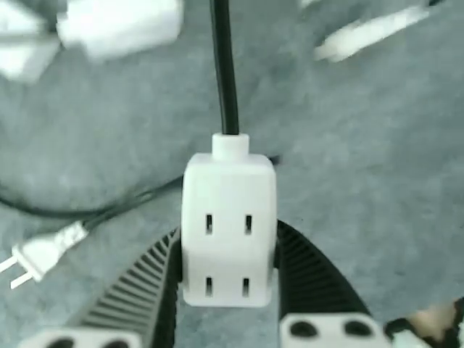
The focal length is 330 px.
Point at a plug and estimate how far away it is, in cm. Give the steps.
Pixel: (229, 196)
Opposite edges: (181, 220), (276, 220)
Size in pixels = 276 − 181 = 95 px
Real size ≈ 3.0 cm
Distance = focal length × real size ÷ size in pixels = 330 × 3.0 ÷ 95 = 10.4 cm
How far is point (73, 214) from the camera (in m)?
0.191
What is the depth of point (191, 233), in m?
0.105
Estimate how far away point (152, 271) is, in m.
0.093
